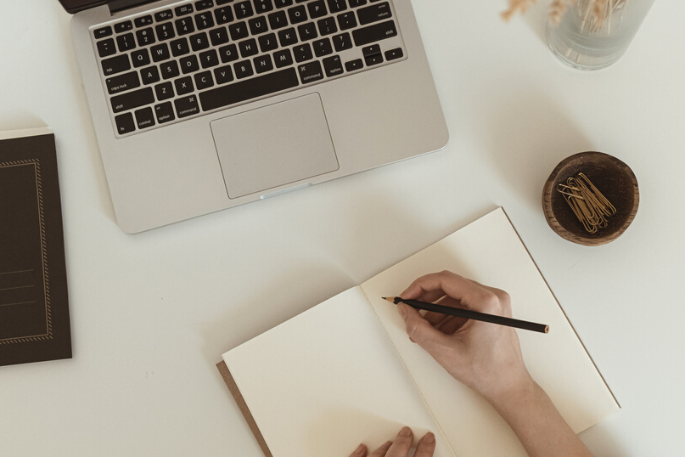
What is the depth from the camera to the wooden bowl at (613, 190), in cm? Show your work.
Edge pixels: (542, 198), (639, 198)
Physical size across the line of sight: about 10.7 cm
Size in pixels = 639 - 542 = 97 px
Focal length: about 650 px
Distance = focal length * physical size / size in pixels = 650 * 10.7 / 97 = 71.7 cm
